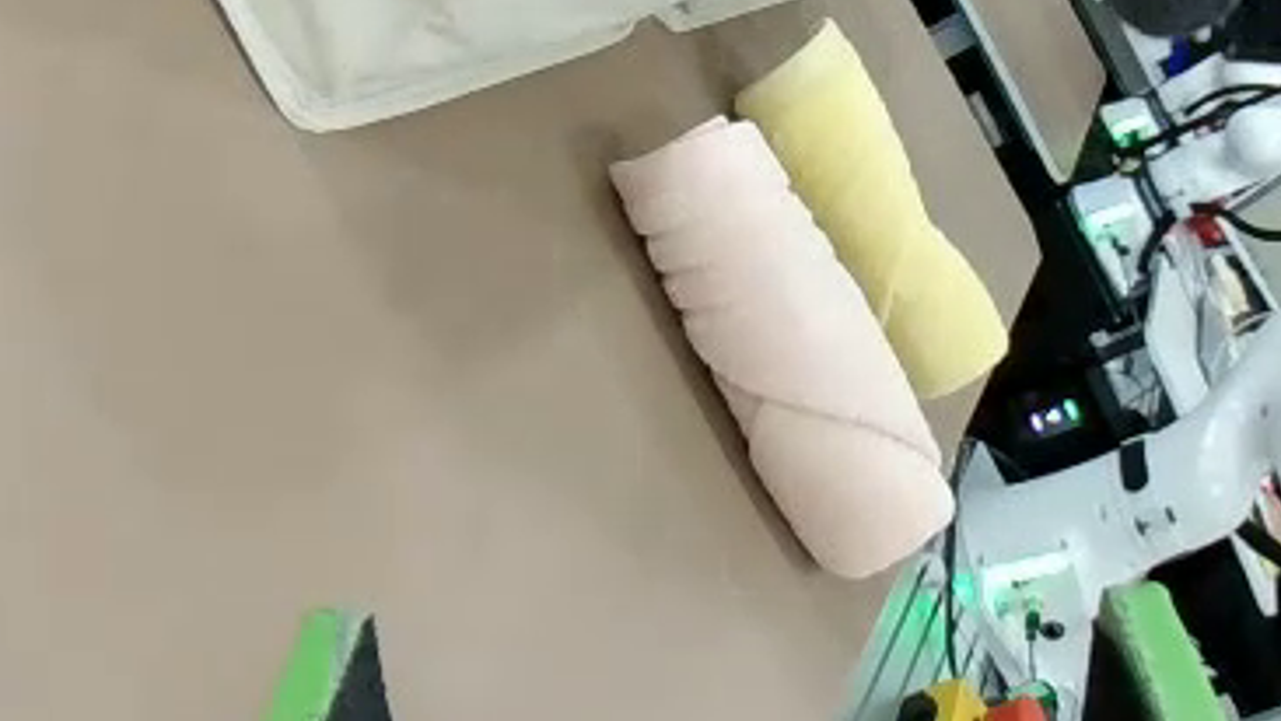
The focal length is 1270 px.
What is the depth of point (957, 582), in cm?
106.1
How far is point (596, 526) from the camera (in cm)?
45.8
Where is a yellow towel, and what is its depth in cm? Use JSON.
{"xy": [827, 120], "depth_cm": 69.8}
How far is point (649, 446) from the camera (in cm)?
50.8
